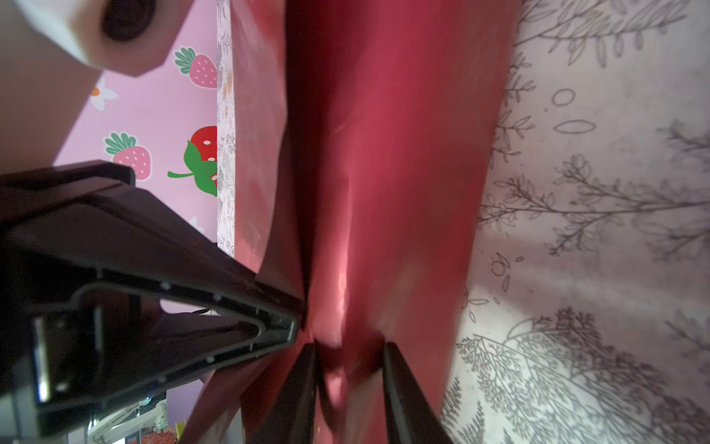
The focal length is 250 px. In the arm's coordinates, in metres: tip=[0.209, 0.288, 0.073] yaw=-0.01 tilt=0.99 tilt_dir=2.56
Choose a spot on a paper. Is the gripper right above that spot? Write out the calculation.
Paper: at (582, 355)
Spot straight below the gripper: (348, 358)
Gap right in the image ≈ 0.057 m
Gap up in the image ≈ 0.003 m
Image right, in the arm's axes = (cos(yaw), sin(yaw)) = (cos(-0.01), sin(-0.01)) = (1.000, -0.010)
Image up, in the arm's axes = (-sin(yaw), cos(yaw)) = (0.010, 1.000)
Move = gap right × image right + gap up × image up = 0.057 × (1.000, -0.010) + 0.003 × (0.010, 1.000) = (0.057, 0.002) m
Target = tip + move = (0.209, 0.288) + (0.057, 0.002) = (0.266, 0.290) m
Distance to move = √(0.057² + 0.002²) = 0.057 m
Lined up (within 0.02 m)? 0.057 ≥ 0.02, so no
